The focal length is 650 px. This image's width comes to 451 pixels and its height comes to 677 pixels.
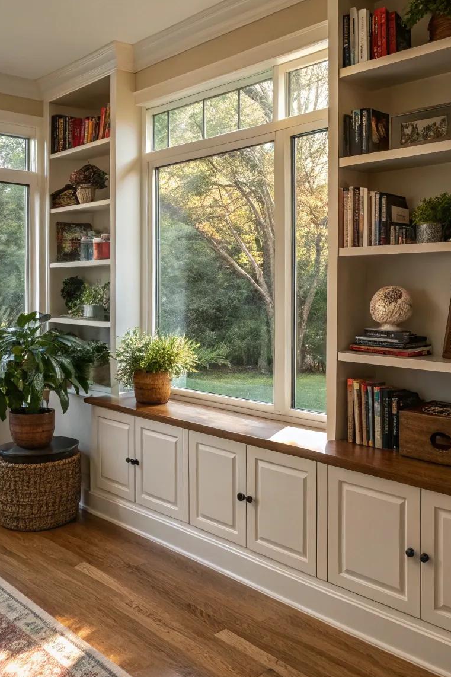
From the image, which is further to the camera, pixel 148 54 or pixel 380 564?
pixel 148 54

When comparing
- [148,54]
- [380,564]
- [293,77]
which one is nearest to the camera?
[380,564]

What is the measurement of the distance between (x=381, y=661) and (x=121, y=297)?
8.08 feet

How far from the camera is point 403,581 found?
243 centimetres

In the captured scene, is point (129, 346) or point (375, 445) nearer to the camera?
point (375, 445)

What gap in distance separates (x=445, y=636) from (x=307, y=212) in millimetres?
1916

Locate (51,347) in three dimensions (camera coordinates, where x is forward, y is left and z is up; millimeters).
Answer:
(3785, 1009, -51)

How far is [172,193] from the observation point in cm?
394

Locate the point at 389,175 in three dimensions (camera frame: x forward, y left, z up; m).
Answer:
(2.80, -0.72, 0.72)

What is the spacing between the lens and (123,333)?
4.02 metres

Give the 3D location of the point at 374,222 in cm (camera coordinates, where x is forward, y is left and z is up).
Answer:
(261, -61, 47)

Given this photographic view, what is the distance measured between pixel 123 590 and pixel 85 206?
2.38 m

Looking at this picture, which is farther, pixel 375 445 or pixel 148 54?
pixel 148 54

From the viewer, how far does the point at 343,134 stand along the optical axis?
269 cm

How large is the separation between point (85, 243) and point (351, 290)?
2151mm

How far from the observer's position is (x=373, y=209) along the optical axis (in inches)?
103

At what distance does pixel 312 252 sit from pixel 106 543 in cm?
190

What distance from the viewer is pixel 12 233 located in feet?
14.7

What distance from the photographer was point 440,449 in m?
2.41

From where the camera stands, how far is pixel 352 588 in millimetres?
2595

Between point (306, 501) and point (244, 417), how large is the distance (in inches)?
29.3

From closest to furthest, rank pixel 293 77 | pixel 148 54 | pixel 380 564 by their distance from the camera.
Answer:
pixel 380 564 → pixel 293 77 → pixel 148 54

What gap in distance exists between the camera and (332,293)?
274cm
